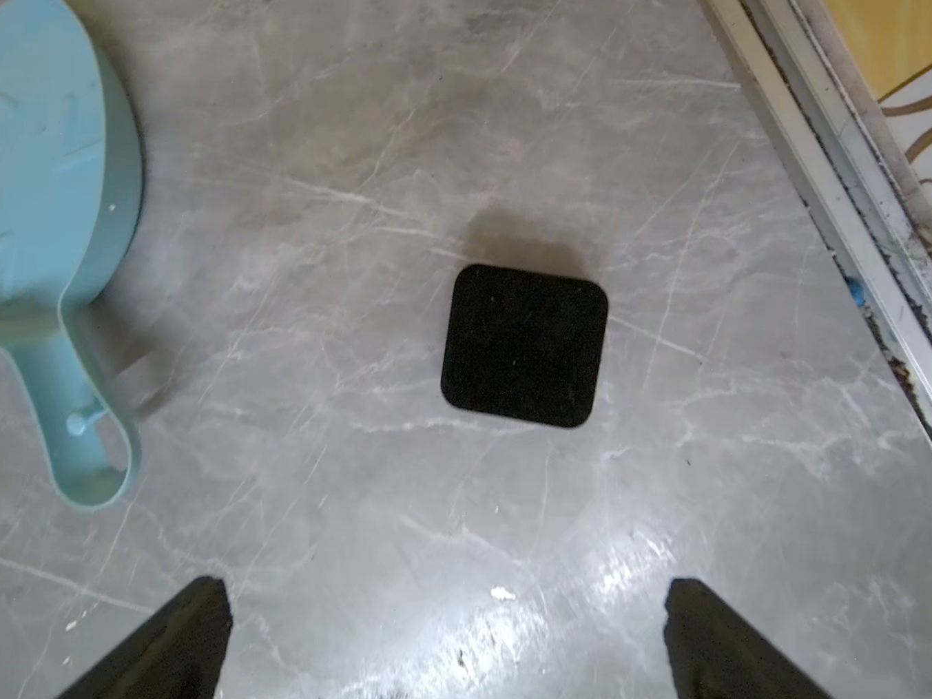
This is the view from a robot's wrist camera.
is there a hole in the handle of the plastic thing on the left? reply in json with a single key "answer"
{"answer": "yes"}
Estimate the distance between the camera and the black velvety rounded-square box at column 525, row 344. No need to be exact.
174 mm.
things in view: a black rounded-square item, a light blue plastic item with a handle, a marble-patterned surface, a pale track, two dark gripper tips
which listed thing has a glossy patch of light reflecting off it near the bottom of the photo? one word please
surface
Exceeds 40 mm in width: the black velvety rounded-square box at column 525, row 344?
Yes.
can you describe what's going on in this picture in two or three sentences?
a dark, rounded-square item sits on a shiny grey marble-patterned surface, with part of a light blue plastic thing with a looped handle off to the left. a pale, grimy track or frame runs across the top right corner, with something yellow and white beyond it. two dark gripper tips poke in at the bottom.
